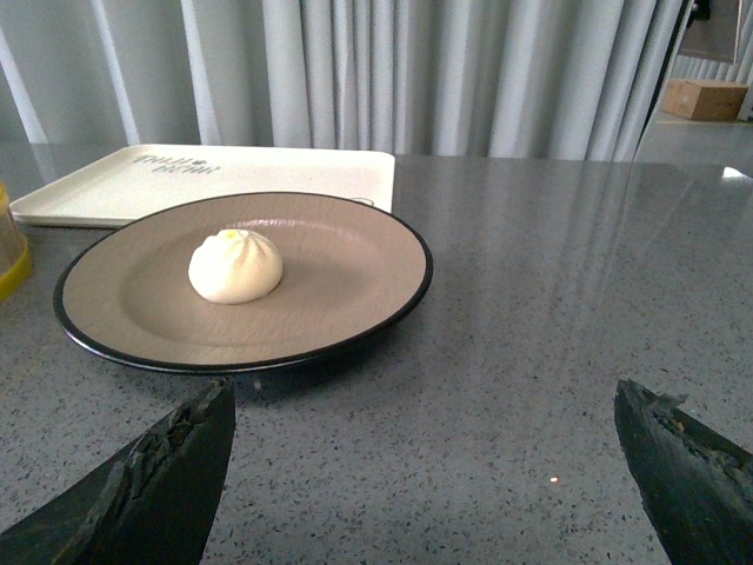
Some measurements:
Sorting the image centre and the bun by x ascending, which comes first, the centre or the object?
the object

Does the bun fall inside the left half of the frame?
yes

